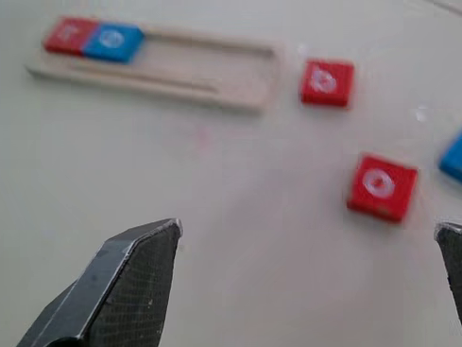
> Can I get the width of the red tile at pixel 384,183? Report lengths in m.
0.029 m.
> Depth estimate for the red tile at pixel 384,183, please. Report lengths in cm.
18.9 cm.
